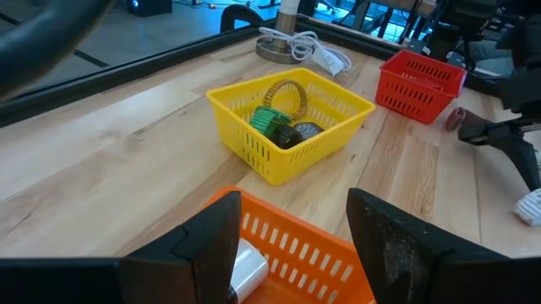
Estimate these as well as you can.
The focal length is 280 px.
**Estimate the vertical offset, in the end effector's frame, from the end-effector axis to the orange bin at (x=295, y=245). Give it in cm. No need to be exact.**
It's 5 cm down.

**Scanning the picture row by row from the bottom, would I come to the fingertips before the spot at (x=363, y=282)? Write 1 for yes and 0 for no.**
0.

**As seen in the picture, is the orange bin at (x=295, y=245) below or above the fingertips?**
The orange bin at (x=295, y=245) appears below the fingertips in the picture.

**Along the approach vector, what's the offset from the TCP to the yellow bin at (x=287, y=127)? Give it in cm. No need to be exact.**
Still 18 cm.

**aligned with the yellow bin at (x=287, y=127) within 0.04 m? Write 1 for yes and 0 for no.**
1

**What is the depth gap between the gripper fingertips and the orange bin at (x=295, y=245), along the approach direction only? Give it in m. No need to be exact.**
That'd be 0.04 m.

